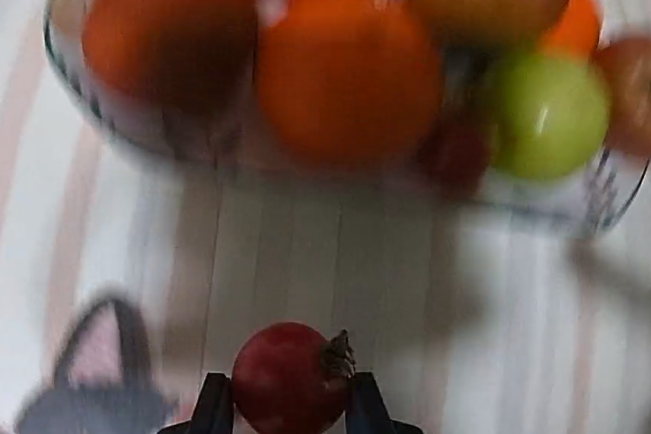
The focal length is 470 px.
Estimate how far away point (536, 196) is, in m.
0.18
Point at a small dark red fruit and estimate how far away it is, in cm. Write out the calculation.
Position in the image: (288, 377)
Edge pixels: (232, 374), (349, 389)
Apparent span = √((349 − 232)² + (389 − 374)²) = 118 px
Real span ≈ 3.2 cm
Distance = focal length × real span / apparent span = 470 × 3.2 / 118 = 12.7 cm
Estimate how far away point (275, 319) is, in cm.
16.3
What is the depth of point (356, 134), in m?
0.13
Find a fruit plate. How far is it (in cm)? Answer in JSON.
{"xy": [593, 198], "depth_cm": 18.4}
